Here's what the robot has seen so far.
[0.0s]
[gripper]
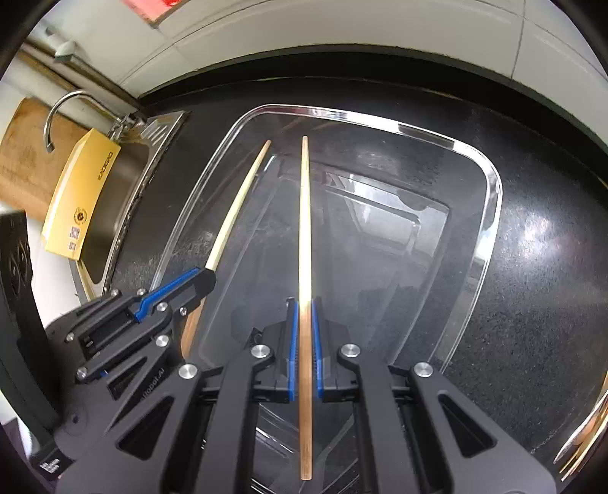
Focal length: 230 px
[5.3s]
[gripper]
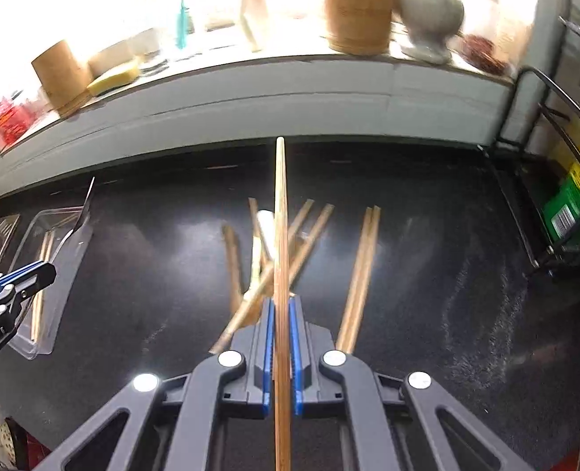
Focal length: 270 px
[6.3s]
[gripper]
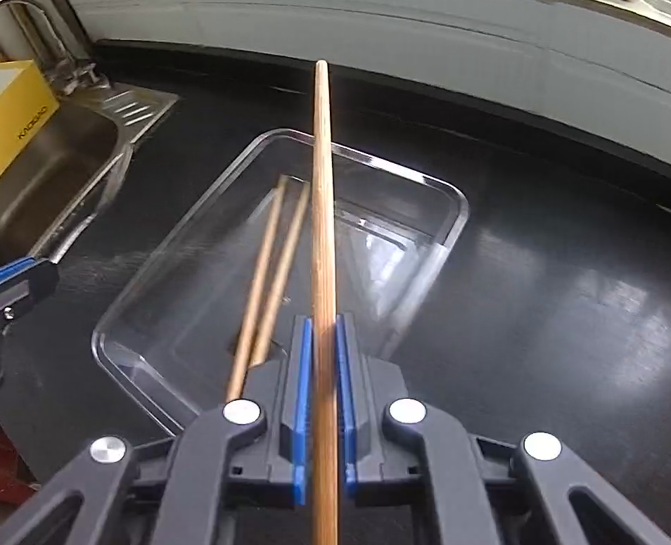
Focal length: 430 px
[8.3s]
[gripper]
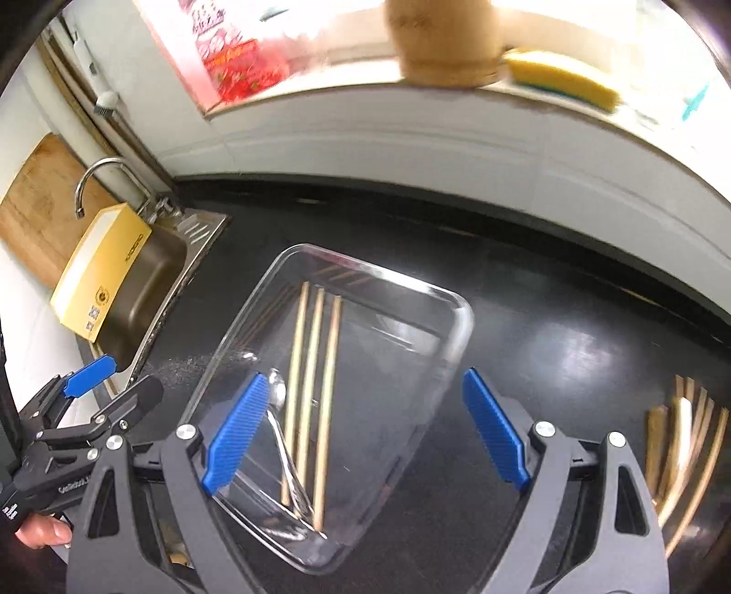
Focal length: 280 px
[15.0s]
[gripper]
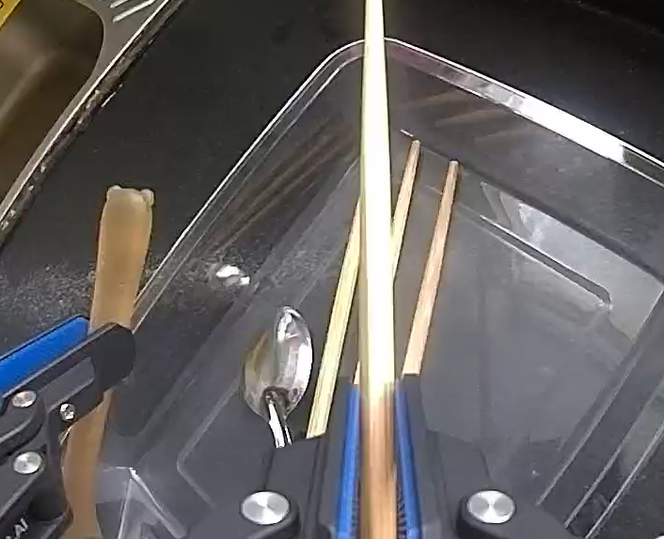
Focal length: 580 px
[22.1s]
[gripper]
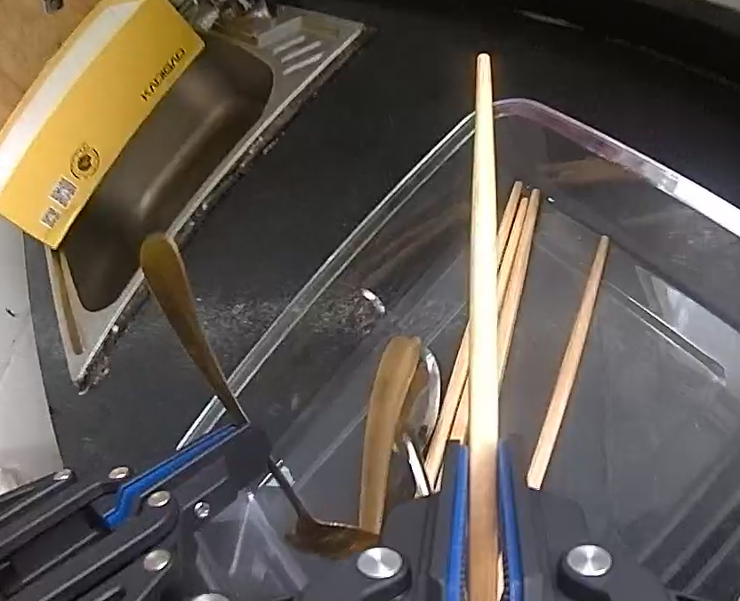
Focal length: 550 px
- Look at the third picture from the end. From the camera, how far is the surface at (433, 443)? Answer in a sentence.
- It's roughly 8.5 inches from the lens.
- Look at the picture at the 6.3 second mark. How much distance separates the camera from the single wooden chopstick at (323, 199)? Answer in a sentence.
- I'd estimate 5.7 inches.
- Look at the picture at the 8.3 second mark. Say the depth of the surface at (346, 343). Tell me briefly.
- About 10.9 inches.
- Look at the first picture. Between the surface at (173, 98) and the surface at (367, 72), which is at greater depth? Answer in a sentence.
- The surface at (173, 98) is deeper.
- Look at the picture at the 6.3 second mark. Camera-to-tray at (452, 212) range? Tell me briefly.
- Close to 12.7 inches.
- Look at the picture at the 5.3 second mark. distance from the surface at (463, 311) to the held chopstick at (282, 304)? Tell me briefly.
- Close to 10.4 inches.
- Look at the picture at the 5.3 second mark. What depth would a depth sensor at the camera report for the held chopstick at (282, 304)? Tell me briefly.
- Depth: 4.7 inches.
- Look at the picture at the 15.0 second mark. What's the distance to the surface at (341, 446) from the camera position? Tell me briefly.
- Somewhere near 3.8 inches.
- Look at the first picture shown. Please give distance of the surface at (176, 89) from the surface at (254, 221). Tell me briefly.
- About 15.4 inches.
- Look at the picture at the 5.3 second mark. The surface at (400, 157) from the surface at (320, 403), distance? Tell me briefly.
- Looks like 16.4 inches.
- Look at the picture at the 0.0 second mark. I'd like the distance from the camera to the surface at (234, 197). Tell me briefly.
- About 7.8 inches.
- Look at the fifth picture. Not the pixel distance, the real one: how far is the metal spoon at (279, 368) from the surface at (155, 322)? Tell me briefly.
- ~2.5 inches
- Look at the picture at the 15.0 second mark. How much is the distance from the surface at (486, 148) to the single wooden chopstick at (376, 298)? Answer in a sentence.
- It's about 5.8 inches.
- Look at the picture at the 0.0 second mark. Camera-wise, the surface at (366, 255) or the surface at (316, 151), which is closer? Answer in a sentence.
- The surface at (366, 255) is in front.
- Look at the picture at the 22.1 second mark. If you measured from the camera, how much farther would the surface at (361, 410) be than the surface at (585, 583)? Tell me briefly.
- by 7.9 inches
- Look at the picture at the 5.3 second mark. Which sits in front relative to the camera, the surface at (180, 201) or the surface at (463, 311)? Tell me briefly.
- Should be the surface at (463, 311).
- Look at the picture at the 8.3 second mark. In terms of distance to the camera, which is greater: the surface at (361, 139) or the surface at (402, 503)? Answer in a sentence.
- It would be the surface at (361, 139).
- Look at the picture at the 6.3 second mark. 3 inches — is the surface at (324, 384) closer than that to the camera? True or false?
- False.
